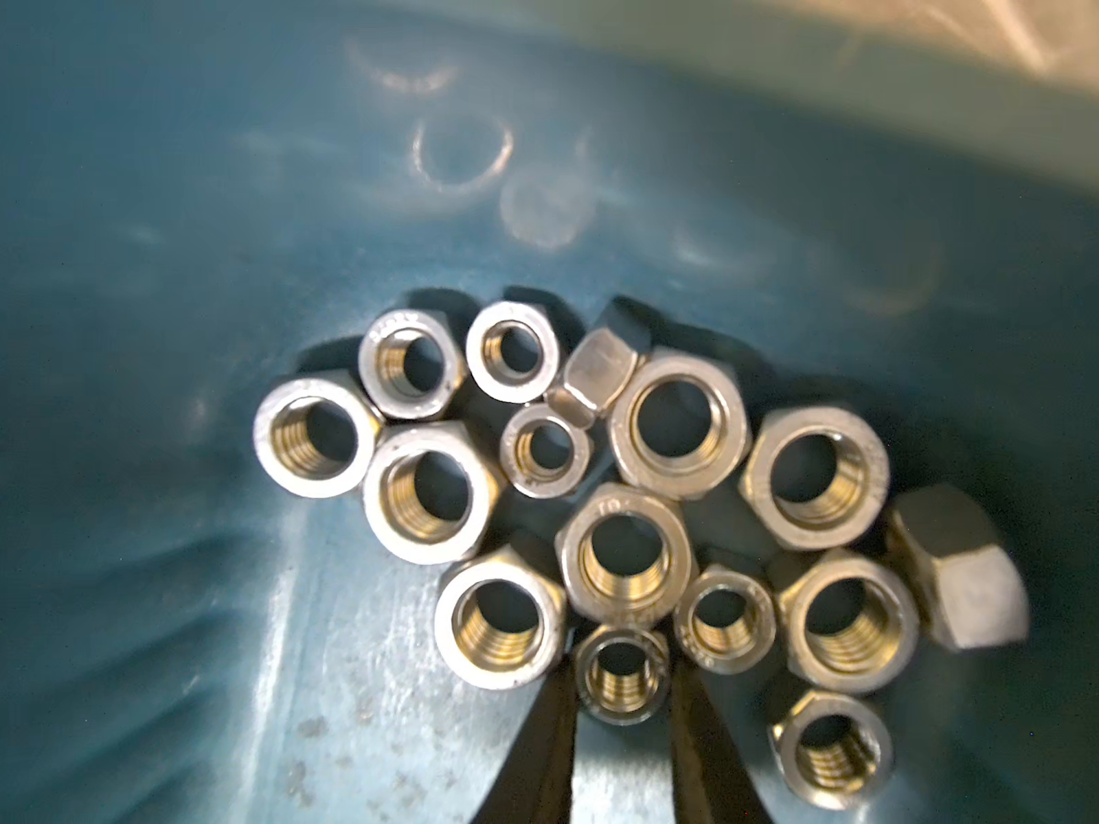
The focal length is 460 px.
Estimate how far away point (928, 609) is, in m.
0.081
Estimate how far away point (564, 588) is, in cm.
9.0
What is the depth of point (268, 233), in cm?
8.5
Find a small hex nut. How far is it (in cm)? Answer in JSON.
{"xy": [498, 659], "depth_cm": 9.4}
